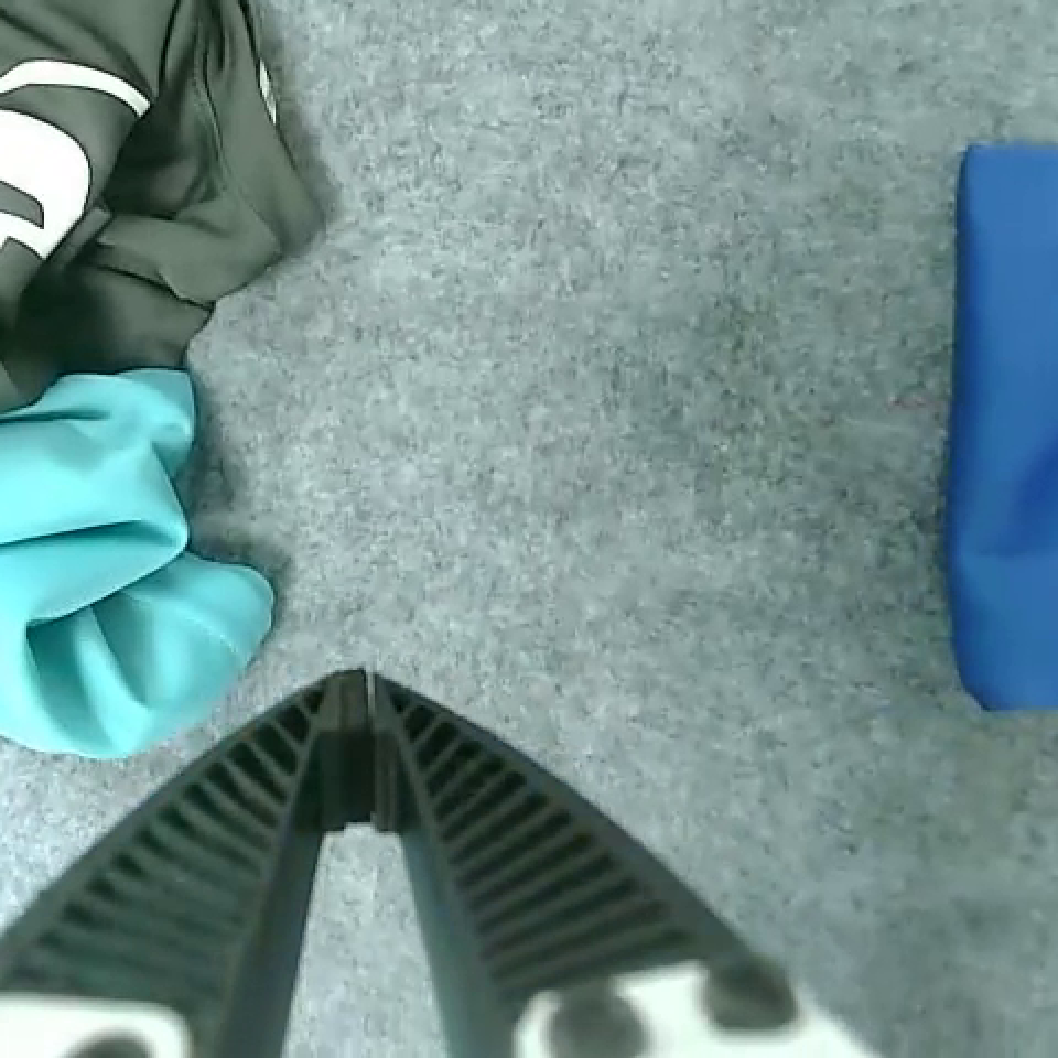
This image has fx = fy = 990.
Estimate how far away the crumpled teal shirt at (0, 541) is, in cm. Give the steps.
True size: about 7.9 cm
Endpoints: (0, 419), (0, 735)
Apparent size = 735 - 419 = 316 px
Distance = focal length * true size / apparent size = 990 * 7.9 / 316 = 24.8 cm
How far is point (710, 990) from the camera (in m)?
0.077
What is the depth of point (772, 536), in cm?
27.3
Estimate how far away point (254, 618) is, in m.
0.267
